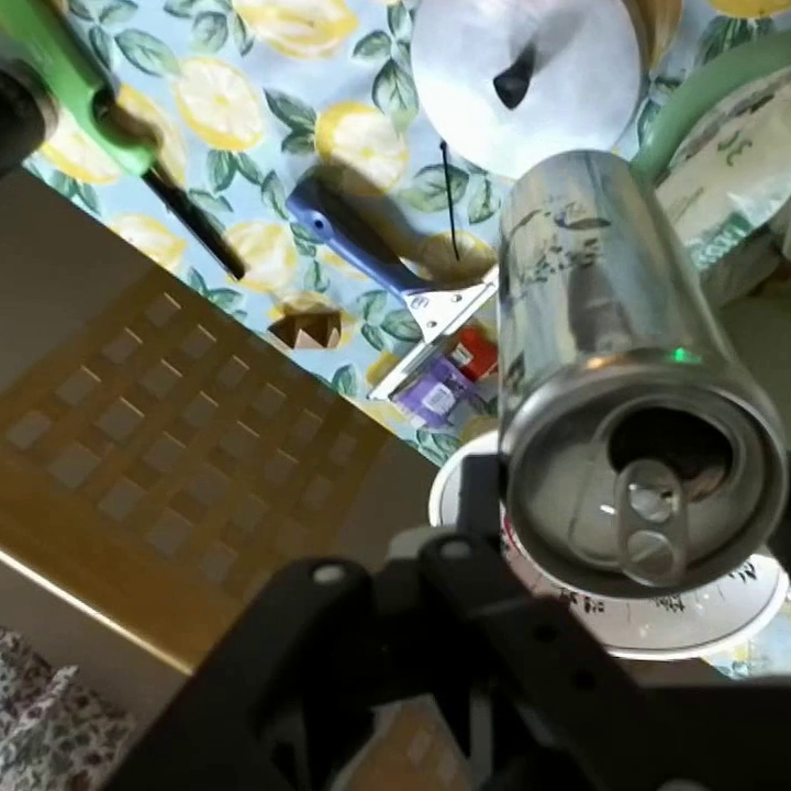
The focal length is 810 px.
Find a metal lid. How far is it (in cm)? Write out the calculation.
Position in the image: (525, 67)
Endpoints: (416, 88), (642, 88)
Size in pixels = 642 − 416 = 226 px
True size ≈ 15.0 cm
Distance = focal length × true size / size in pixels = 810 × 15.0 / 226 = 53.8 cm
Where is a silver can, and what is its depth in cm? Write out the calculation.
Position in the image: (643, 435)
Endpoints: (501, 383), (740, 364)
Size in pixels = √((740 − 501)² + (383 − 364)²) = 240 px
True size ≈ 4.8 cm
Distance = focal length × true size / size in pixels = 810 × 4.8 / 240 = 16.2 cm
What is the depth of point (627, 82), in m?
0.509
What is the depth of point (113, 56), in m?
0.618
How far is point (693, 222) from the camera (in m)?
0.353
